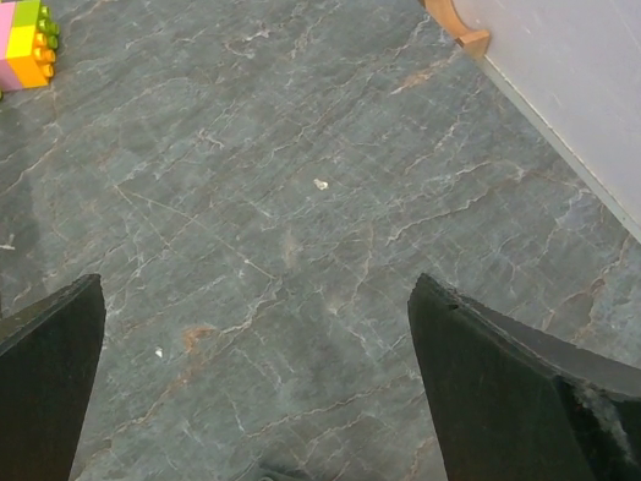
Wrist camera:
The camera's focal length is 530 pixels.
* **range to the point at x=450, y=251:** 12.8 inches.
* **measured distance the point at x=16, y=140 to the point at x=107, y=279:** 5.5 inches.
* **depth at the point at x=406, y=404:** 11.1 inches.
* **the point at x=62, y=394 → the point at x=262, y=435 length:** 6.8 inches.
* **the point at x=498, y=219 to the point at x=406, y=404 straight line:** 5.0 inches.
